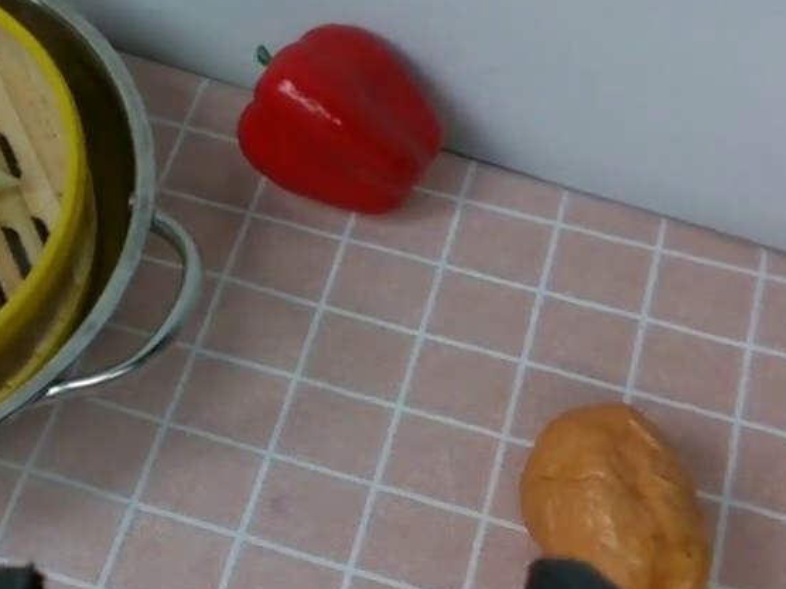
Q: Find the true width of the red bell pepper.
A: Maybe 9.3 cm.
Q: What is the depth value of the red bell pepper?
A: That's 57.7 cm.
